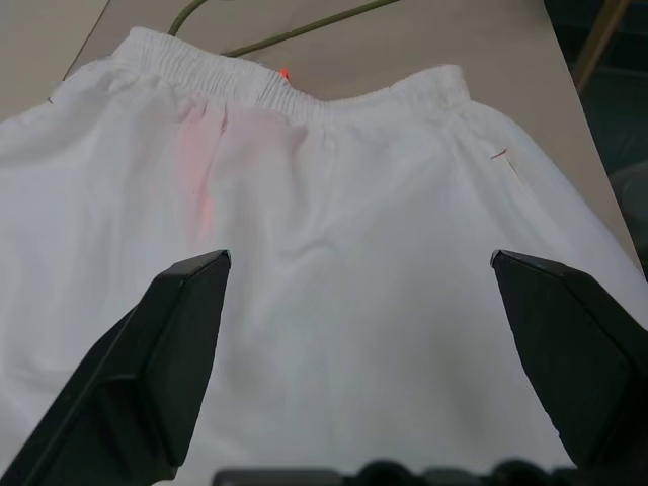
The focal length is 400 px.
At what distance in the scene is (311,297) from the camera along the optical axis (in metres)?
0.21

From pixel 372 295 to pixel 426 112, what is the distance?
5.04 inches

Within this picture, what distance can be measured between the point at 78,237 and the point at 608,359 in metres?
0.26

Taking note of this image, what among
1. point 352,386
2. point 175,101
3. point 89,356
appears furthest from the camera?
point 175,101

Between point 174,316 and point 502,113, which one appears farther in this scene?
point 502,113

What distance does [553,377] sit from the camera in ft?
0.26

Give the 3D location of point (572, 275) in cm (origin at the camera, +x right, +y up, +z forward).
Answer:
(5.0, -0.7, 7.9)

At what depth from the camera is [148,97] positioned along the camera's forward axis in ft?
0.92

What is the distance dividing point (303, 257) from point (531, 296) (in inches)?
5.65

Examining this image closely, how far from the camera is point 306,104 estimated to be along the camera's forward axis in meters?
0.27

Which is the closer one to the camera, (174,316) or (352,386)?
(174,316)

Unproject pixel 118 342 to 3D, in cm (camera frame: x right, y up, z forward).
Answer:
(-3.3, -1.6, 6.4)

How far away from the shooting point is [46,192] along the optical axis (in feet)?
0.85

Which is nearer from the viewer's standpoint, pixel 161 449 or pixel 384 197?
pixel 161 449

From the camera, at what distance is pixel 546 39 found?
11.30 inches

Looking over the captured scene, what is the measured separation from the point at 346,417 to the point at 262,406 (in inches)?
1.59

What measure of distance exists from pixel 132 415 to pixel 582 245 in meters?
0.22

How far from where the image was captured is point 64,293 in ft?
0.74

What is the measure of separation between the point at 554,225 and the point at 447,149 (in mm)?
74

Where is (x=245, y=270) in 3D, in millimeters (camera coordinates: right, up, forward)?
(-43, -15, 219)

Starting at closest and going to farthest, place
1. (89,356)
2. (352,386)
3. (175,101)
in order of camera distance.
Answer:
1. (89,356)
2. (352,386)
3. (175,101)

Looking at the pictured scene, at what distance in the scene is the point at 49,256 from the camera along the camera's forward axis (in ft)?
0.79

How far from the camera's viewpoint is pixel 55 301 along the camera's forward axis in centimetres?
22.6
